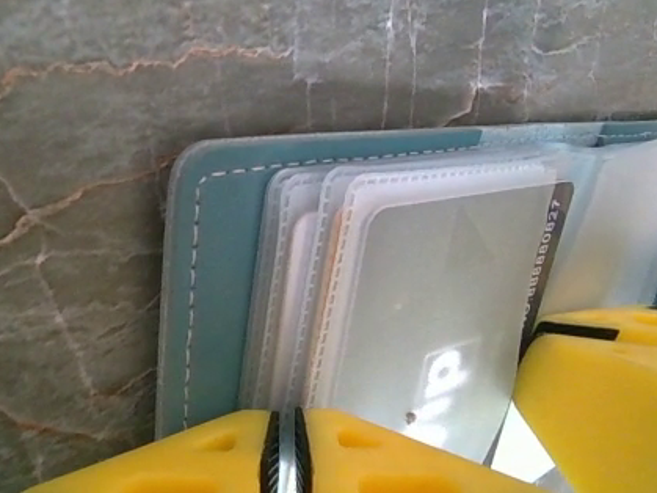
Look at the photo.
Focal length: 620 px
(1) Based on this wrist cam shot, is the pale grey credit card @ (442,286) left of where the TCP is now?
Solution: no
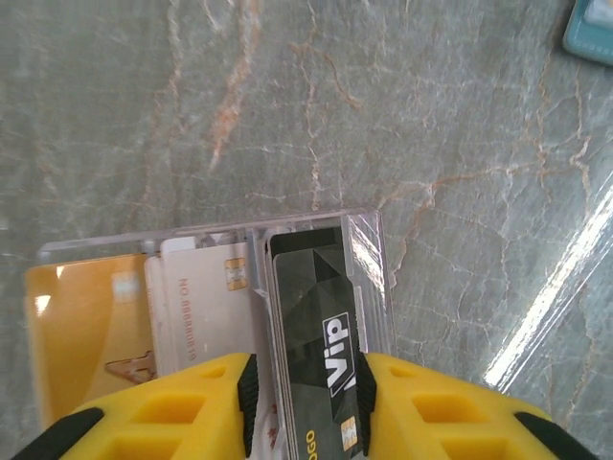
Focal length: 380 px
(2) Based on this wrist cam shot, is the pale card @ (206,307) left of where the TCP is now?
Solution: yes
